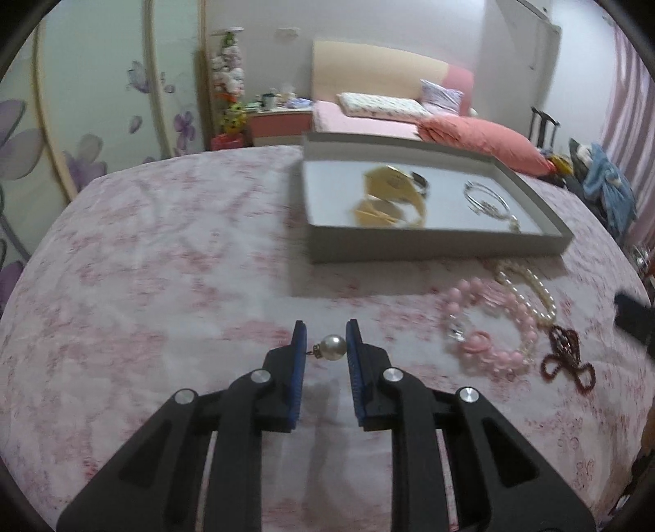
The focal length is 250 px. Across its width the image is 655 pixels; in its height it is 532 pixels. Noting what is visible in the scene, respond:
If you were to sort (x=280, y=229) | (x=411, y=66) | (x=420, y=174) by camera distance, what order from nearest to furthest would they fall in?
1. (x=280, y=229)
2. (x=420, y=174)
3. (x=411, y=66)

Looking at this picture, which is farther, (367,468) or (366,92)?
(366,92)

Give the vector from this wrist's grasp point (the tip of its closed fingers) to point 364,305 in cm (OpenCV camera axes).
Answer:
(2.5, -0.9, 3.4)

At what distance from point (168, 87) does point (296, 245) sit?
1.564 m

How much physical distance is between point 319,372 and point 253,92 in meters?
2.206

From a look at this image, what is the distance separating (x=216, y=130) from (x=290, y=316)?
219.3 cm

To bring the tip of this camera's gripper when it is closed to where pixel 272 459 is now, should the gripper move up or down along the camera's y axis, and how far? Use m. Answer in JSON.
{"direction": "down", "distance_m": 0.062}

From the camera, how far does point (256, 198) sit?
24.3cm

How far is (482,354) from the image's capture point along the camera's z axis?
5.26 inches

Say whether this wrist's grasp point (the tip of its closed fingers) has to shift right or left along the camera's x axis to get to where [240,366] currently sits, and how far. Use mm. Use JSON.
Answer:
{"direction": "left", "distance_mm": 49}

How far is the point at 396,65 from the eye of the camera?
150.5cm

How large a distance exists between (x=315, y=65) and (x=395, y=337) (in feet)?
6.893

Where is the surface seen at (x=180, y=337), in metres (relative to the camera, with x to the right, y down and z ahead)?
(-0.094, 0.045, 0.138)

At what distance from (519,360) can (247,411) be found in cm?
17.1

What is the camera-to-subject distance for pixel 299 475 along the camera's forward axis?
0.301 feet

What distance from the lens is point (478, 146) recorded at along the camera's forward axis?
36.60 inches

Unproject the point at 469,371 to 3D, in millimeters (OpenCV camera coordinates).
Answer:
(91, 67, 132)

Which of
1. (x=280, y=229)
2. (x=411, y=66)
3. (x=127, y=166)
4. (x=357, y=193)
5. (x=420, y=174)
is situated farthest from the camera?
(x=411, y=66)

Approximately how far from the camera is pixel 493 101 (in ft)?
5.650

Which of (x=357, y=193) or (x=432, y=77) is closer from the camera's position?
(x=357, y=193)

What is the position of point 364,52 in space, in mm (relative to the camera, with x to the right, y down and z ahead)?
(296, -1692, 1435)

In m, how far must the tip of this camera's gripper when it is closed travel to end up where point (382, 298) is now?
0.056

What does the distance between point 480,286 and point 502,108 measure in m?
2.911

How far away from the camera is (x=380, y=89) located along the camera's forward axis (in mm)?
1663

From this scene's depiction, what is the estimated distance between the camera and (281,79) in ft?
5.235

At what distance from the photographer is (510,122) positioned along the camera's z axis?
73.72 inches

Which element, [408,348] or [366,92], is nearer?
[408,348]
